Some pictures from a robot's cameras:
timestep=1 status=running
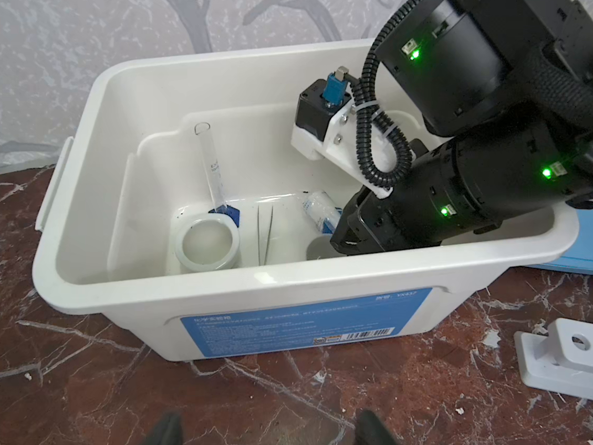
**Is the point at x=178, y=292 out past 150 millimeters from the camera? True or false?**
True

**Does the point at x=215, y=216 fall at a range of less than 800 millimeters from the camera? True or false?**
True

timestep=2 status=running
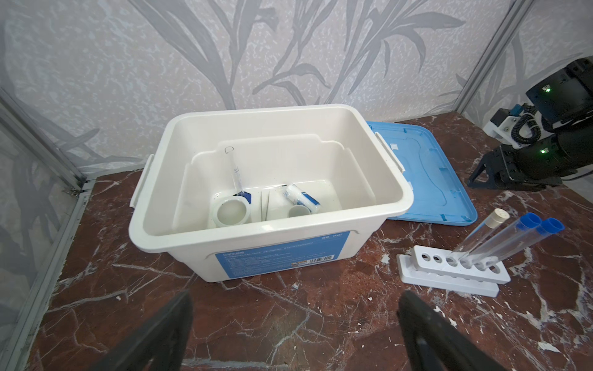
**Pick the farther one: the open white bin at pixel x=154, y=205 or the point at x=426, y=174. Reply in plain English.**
The farther one is the point at x=426, y=174.

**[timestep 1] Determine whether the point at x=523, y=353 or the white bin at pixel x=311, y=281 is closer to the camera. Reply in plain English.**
Going with the white bin at pixel x=311, y=281.

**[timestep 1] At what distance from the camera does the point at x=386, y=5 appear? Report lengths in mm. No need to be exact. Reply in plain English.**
I'd say 522 millimeters.

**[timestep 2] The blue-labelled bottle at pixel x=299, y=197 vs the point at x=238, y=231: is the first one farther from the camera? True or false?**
True

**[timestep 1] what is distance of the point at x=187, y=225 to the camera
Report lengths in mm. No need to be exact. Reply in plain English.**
380 millimeters from the camera.

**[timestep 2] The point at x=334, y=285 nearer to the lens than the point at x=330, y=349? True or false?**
False

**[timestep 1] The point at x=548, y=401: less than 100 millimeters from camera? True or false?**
False

